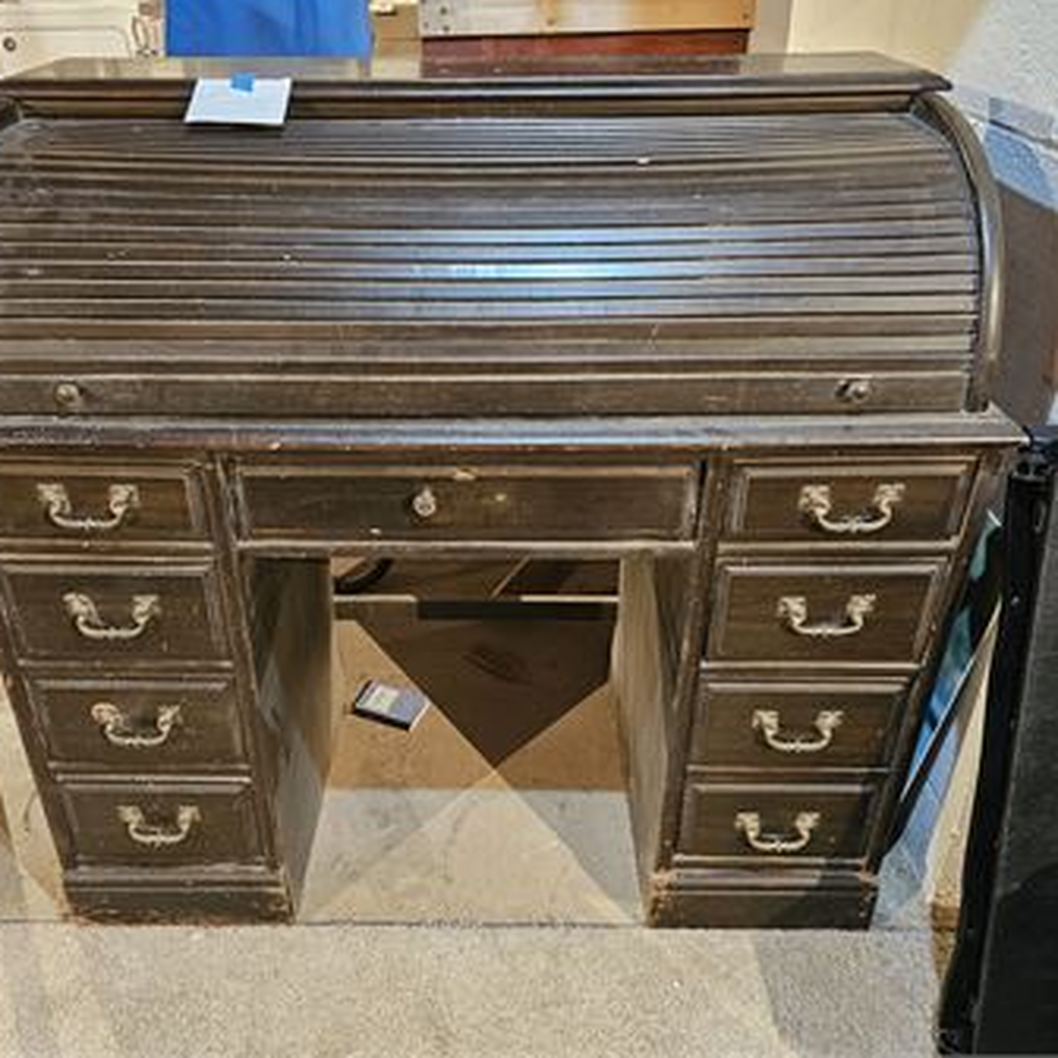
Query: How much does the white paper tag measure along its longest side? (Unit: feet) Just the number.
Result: 0.4
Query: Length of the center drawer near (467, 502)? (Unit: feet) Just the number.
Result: 1.8
